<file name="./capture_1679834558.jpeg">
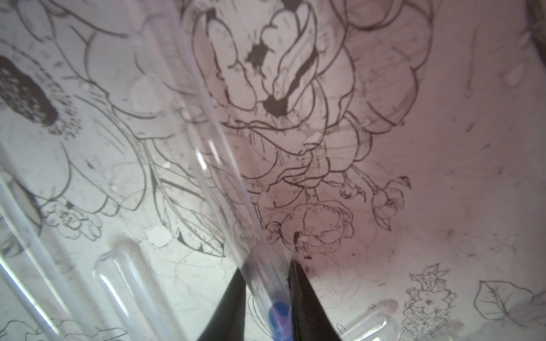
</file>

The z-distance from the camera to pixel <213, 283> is 99 mm.
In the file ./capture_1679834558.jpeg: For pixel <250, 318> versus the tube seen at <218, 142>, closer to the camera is the tube seen at <218, 142>.
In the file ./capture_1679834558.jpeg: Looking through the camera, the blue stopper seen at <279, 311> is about 97 mm away.
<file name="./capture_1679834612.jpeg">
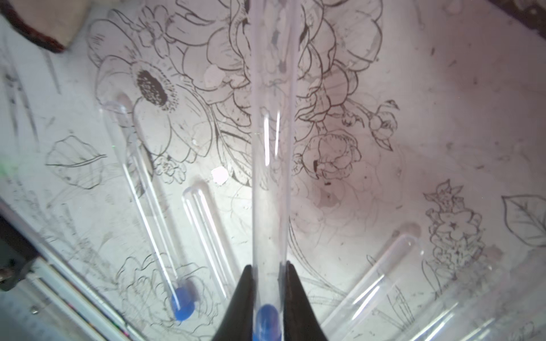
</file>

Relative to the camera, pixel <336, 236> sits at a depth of 125 mm.
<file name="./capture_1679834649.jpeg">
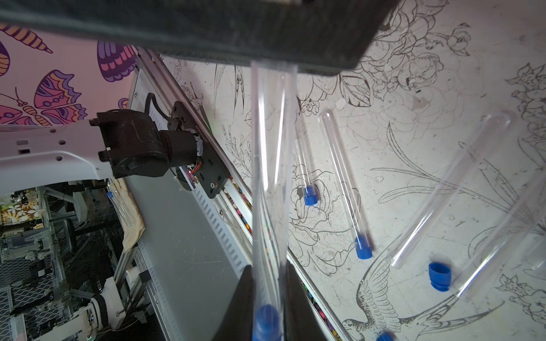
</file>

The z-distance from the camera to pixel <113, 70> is 487 mm.
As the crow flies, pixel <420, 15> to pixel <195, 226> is 457 mm.
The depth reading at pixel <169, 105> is 427 mm.
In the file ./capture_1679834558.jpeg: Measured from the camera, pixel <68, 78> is 63 mm away.
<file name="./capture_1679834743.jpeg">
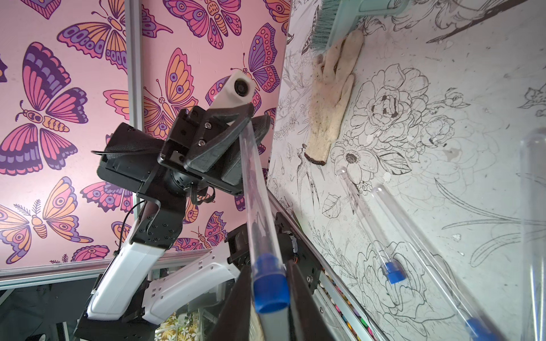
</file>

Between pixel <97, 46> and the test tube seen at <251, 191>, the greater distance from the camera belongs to pixel <97, 46>.
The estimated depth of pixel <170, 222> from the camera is 273 mm.
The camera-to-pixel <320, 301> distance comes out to 361 mm.
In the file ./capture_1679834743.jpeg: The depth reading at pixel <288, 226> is 479 mm.
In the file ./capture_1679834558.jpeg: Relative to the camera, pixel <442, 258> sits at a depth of 91 mm.
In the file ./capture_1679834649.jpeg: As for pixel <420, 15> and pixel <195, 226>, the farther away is pixel <195, 226>.
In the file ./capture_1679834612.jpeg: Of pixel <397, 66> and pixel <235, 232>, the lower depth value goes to pixel <397, 66>.
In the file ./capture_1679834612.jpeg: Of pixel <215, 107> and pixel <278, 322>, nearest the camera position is pixel <278, 322>.
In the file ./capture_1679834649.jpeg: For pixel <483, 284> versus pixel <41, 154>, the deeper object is pixel <41, 154>.
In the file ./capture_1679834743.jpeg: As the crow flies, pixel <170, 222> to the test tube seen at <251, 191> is 211 mm.
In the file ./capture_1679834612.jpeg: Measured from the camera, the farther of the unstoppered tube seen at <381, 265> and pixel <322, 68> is the unstoppered tube seen at <381, 265>.
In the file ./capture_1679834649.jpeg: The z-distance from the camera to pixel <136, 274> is 645 mm.
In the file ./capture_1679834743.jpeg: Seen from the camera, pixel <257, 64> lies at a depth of 614 mm.
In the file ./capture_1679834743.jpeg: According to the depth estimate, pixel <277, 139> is 580 mm from the camera.
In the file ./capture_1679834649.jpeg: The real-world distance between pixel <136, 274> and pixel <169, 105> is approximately 561 mm.
